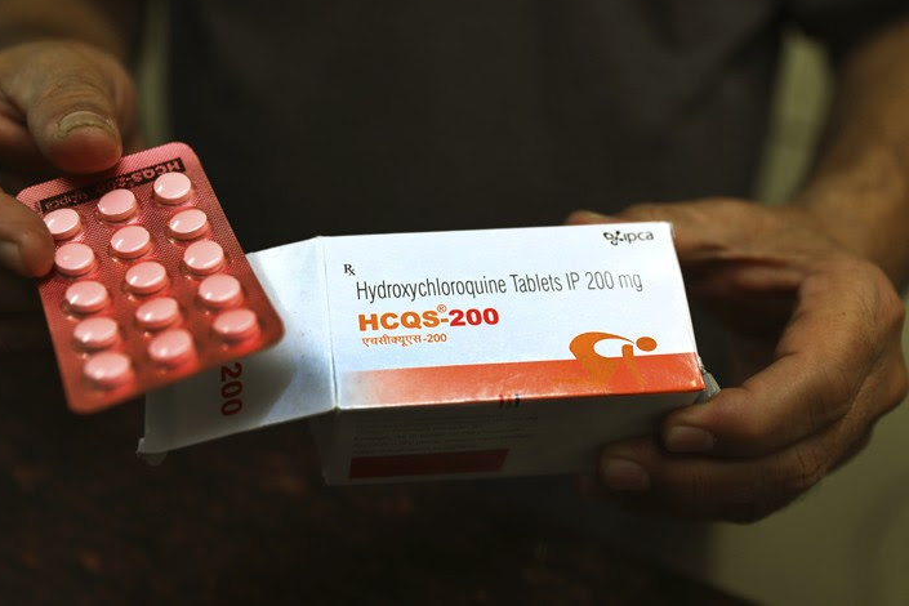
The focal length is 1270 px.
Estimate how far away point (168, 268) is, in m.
0.348
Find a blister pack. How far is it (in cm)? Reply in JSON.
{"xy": [146, 277], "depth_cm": 34.2}
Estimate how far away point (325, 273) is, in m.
0.354
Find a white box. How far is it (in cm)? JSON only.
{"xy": [457, 351], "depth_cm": 34.5}
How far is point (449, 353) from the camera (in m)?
0.345
